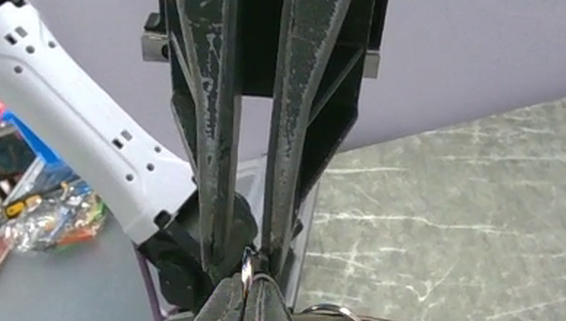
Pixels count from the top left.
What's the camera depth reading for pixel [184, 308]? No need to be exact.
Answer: 20 inches
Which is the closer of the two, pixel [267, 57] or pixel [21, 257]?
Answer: pixel [267, 57]
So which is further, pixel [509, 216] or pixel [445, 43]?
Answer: pixel [445, 43]
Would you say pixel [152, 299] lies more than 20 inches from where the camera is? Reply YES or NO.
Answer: YES
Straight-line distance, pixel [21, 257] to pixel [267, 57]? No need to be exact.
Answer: 30 inches
